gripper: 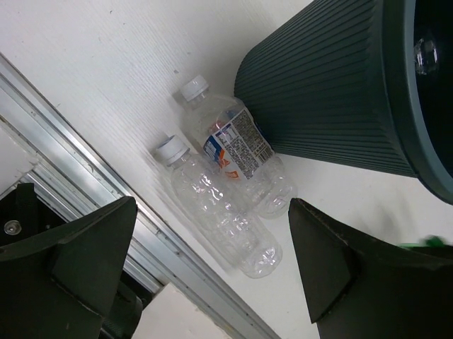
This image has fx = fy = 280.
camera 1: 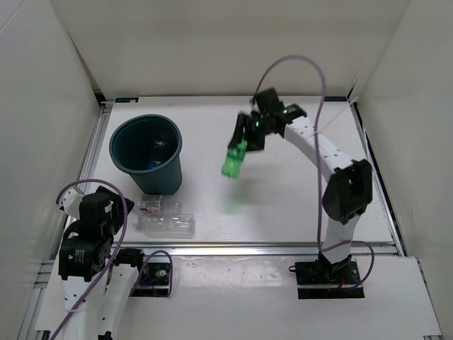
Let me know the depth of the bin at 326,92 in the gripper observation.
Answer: 21.4 centimeters
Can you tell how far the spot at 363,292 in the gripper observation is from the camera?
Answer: 7.2 centimeters
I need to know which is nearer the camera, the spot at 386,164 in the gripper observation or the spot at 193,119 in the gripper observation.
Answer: the spot at 386,164 in the gripper observation
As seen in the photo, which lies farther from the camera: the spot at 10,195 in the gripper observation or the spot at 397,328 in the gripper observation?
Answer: the spot at 10,195 in the gripper observation
